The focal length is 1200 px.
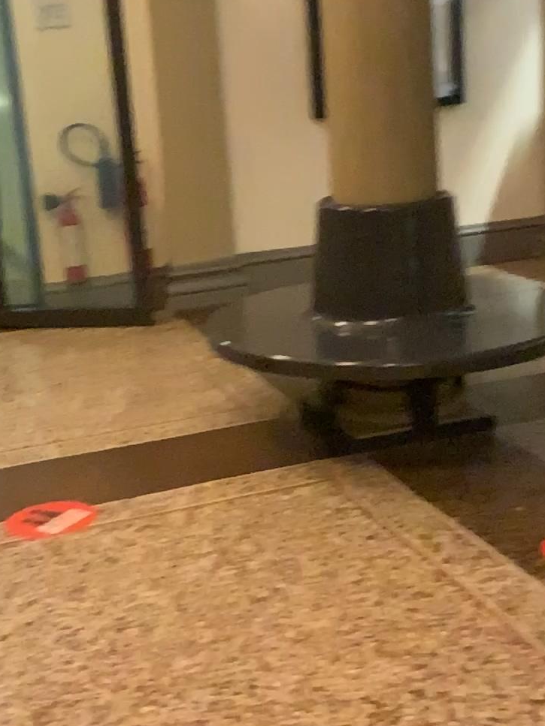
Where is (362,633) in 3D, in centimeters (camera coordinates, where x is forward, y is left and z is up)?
(298, -22, -67)

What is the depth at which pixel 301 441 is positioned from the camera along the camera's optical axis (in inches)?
170

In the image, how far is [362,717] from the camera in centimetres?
262

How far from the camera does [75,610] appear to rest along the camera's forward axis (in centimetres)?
319

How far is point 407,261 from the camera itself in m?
4.17

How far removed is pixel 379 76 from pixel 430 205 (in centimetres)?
49

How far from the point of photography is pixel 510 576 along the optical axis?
10.6 feet

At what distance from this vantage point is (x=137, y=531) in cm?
367

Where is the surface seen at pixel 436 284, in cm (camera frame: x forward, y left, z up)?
(423, -58, 28)

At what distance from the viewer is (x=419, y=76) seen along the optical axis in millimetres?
4124

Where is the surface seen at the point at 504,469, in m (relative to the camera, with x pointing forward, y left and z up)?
(3.97, -0.76, -0.35)

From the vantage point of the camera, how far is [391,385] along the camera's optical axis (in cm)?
417

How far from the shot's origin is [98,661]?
2.92m
